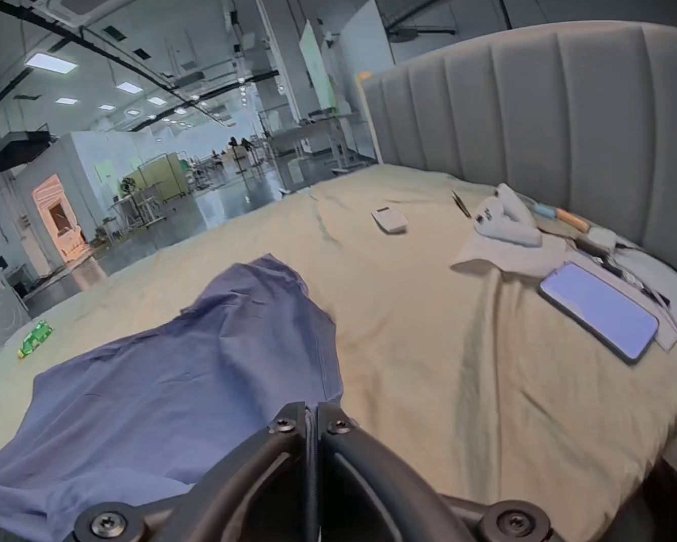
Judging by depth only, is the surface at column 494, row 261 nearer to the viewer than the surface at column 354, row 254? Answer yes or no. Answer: yes
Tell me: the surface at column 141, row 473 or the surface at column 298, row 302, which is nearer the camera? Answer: the surface at column 141, row 473
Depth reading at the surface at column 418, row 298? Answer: about 36.7 centimeters
